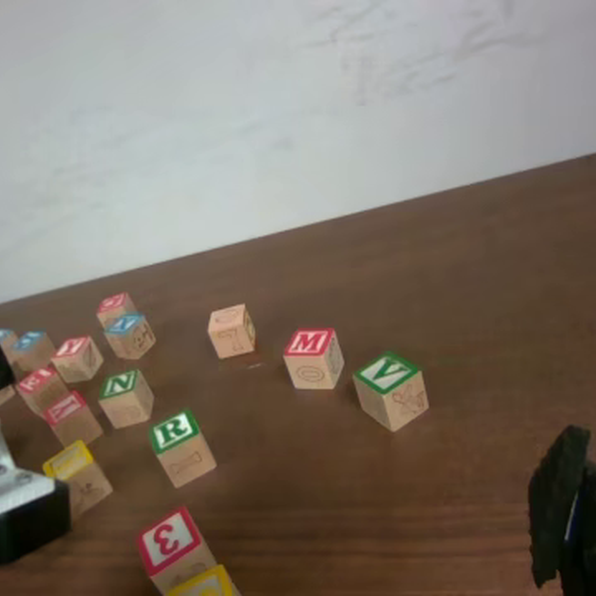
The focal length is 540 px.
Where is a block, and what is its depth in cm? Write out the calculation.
Location: (391, 391)
Edge pixels: (372, 361), (411, 419)
Apparent size = sqrt((411 - 372)^2 + (419 - 361)^2) = 70 px
True size ≈ 4.0 cm
Depth = focal length * true size / apparent size = 540 * 4.0 / 70 = 30.9 cm
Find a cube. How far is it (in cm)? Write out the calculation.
Location: (174, 552)
Edge pixels: (145, 567), (199, 535)
Apparent size = sqrt((199 - 145)^2 + (567 - 535)^2) = 63 px
True size ≈ 3.0 cm
Depth = focal length * true size / apparent size = 540 * 3.0 / 63 = 25.7 cm
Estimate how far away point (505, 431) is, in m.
0.294
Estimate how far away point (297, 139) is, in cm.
57.6
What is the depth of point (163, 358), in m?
0.485
